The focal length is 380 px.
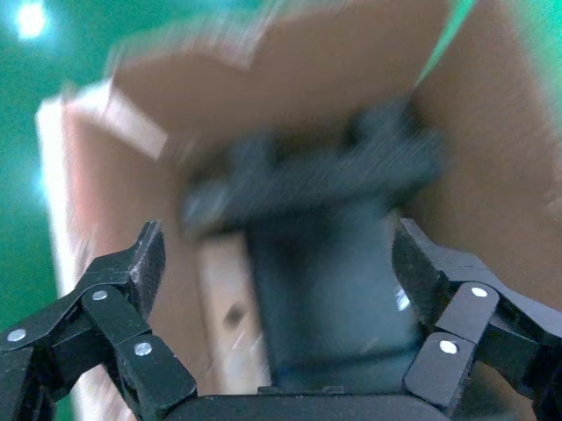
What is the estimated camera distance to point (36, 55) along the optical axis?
19.52 inches

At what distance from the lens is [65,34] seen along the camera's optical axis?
497 mm

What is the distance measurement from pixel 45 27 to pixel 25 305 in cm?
37.6

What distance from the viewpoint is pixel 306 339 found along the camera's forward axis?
1.392 feet

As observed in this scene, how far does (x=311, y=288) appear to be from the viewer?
432 mm

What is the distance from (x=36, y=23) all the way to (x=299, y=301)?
1.674 ft

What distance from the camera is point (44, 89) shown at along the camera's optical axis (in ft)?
1.613

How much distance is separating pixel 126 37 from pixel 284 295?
0.394 metres

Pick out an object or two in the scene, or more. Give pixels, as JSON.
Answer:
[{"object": "cardboard box", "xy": [226, 317]}]

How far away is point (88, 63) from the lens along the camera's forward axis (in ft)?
1.618

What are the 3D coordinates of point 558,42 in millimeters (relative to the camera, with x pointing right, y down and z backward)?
(331, -202, -482)

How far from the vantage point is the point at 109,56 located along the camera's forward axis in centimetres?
49.4

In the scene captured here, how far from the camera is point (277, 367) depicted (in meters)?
0.420

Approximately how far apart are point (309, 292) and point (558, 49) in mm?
417

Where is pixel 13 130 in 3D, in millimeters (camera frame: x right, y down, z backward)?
(-361, -109, -488)
